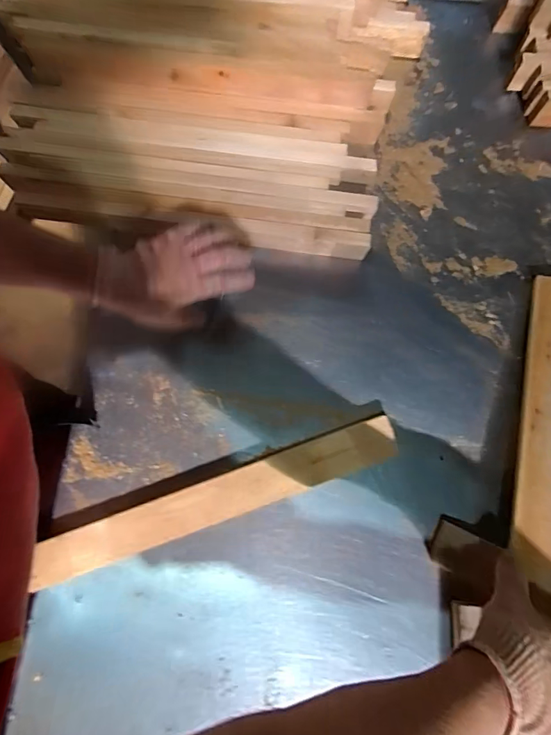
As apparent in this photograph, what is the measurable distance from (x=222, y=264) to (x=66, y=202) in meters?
0.26

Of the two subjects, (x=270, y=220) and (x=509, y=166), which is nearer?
(x=270, y=220)

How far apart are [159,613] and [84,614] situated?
0.10 metres

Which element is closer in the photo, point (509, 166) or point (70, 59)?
point (70, 59)

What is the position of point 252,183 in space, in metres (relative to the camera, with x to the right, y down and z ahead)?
(-0.035, -0.264, 0.552)

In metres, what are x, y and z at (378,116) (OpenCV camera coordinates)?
(0.156, -0.387, 0.593)

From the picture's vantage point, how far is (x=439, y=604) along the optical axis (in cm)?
55.3

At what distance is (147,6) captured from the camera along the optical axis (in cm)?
53.1

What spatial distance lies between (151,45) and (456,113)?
479mm

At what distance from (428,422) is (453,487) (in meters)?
0.08

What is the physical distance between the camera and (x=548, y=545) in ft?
1.63

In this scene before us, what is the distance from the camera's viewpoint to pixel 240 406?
562mm

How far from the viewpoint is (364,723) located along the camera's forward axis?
1.041 feet

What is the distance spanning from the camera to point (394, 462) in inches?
22.18

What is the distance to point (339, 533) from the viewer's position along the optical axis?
554mm

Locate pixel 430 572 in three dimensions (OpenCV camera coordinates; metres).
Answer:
(0.185, 0.240, 0.553)

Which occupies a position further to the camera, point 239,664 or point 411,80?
point 411,80

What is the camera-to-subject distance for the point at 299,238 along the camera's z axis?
545 mm

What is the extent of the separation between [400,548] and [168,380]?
361mm

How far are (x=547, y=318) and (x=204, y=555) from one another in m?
0.54

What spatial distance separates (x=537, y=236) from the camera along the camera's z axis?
610mm
